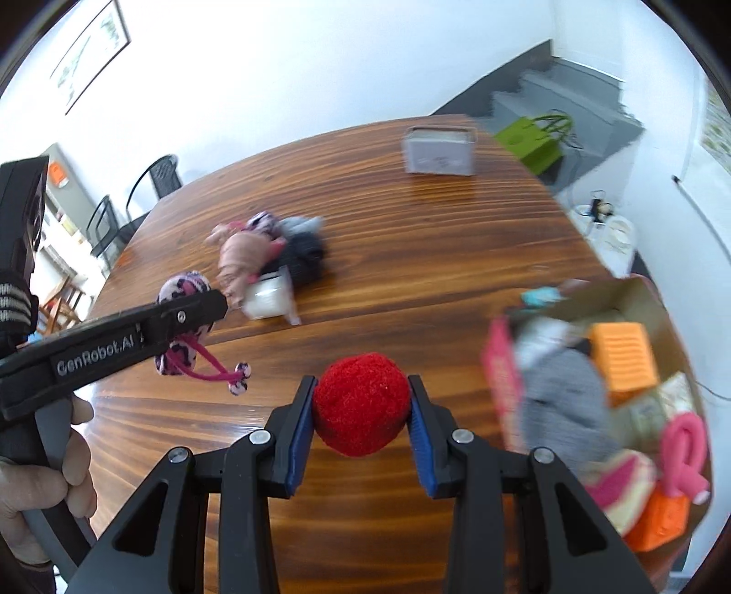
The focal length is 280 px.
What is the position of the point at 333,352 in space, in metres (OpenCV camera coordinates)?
(-0.024, 0.037, 0.254)

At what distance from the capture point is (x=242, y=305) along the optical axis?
0.263 meters

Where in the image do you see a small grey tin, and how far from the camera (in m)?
[440, 151], 0.359 m

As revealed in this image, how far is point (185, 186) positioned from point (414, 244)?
2.566 ft

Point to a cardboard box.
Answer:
(640,293)

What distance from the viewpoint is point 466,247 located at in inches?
11.52

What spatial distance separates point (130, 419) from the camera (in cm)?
25.5

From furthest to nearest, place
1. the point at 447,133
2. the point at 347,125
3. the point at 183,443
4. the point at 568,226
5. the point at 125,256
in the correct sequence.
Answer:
1. the point at 347,125
2. the point at 125,256
3. the point at 447,133
4. the point at 568,226
5. the point at 183,443

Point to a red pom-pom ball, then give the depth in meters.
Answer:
(361, 405), 0.095 meters

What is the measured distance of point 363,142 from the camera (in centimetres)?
52.8

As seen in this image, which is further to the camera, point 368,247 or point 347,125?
point 347,125

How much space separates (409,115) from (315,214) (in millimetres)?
1616

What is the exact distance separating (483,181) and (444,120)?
32.8 centimetres

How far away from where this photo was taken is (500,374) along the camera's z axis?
0.175 m

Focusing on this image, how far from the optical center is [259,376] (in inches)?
10.07

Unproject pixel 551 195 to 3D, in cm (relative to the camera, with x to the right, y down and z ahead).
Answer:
(28.7, -17.4, 32.0)

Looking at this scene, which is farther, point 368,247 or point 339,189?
point 339,189

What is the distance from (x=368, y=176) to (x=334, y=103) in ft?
4.964

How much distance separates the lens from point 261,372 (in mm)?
258

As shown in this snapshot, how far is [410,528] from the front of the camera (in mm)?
155
